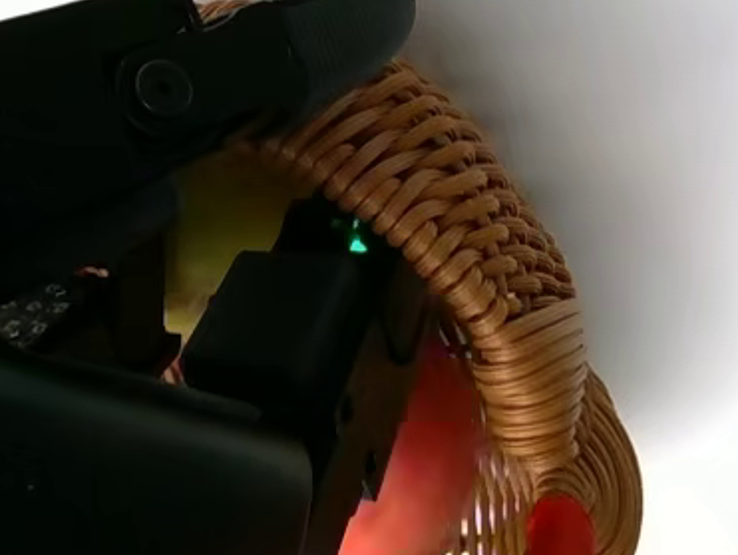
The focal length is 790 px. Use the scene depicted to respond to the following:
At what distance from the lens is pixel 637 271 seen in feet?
0.731

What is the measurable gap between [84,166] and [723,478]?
10.38 inches

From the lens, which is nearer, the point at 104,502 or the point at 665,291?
the point at 104,502

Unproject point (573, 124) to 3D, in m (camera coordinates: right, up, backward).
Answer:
(0.050, 0.038, -0.194)

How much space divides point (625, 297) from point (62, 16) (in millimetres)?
190

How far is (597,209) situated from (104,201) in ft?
0.516

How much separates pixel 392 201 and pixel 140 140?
0.054 metres

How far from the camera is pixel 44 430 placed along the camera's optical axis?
0.206ft

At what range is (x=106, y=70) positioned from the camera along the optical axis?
8.0cm

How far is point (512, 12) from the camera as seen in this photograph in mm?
177

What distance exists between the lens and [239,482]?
3.10 inches

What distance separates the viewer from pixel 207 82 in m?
0.085

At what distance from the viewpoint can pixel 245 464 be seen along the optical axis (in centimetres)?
8.0

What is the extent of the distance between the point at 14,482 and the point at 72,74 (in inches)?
1.59

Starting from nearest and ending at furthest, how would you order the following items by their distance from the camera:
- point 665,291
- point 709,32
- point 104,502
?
point 104,502, point 709,32, point 665,291

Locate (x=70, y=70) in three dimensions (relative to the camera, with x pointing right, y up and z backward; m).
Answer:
(-0.031, 0.021, -0.077)

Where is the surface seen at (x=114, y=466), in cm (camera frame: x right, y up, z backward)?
(-2.2, -1.6, -6.8)

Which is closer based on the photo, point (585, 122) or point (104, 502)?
point (104, 502)

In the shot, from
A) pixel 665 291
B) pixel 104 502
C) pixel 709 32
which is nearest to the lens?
pixel 104 502

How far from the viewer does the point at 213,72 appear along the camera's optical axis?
0.086 meters

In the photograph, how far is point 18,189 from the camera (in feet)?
0.243

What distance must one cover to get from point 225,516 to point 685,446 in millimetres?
235
